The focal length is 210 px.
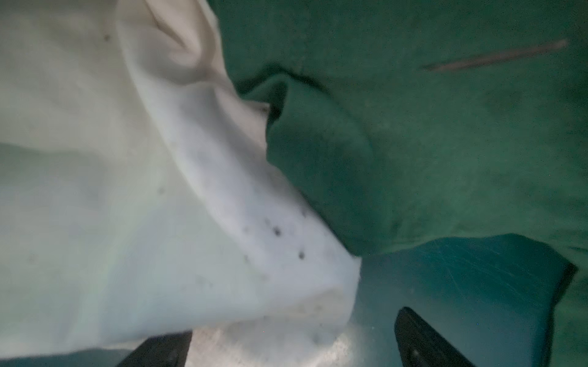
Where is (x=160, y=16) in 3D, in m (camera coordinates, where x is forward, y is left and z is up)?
(0.087, 0.055, 0.069)

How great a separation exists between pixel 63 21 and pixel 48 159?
5.2 cm

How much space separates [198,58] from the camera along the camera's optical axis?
0.299 feet

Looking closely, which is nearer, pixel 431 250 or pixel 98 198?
pixel 98 198

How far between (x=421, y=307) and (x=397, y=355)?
0.034 metres

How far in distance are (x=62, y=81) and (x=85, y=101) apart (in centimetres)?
1.1

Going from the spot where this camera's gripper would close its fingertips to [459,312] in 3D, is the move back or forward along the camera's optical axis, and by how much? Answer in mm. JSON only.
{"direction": "forward", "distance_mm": 51}

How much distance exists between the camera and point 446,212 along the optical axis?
0.115 m

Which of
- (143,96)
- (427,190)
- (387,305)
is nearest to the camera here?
(143,96)

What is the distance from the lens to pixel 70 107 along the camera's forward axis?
0.085 meters

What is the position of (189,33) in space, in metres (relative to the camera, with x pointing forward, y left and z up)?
(0.089, 0.043, 0.064)

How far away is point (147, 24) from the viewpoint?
3.40 inches

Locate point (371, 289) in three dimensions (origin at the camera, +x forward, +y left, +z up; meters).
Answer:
(0.129, -0.051, -0.058)

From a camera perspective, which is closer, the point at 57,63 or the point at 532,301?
the point at 57,63

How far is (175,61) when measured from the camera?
88 mm

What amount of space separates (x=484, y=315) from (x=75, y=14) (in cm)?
28.3

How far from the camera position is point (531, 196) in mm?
112

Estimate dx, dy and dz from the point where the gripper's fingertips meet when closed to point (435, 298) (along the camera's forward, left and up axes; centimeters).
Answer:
(4.6, -10.0, -1.8)

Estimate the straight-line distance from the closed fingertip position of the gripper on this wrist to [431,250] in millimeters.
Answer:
105

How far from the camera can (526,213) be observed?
11.7cm

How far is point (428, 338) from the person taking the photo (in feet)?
0.235

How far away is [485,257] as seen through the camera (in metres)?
0.146

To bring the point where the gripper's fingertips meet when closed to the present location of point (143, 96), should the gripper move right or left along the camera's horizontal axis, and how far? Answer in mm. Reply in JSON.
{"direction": "left", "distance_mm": 56}

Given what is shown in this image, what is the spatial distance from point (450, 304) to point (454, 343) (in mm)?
28

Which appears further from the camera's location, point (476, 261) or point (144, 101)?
point (476, 261)

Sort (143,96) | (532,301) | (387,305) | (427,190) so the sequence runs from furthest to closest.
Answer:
(532,301) → (387,305) → (427,190) → (143,96)

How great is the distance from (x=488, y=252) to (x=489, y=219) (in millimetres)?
44
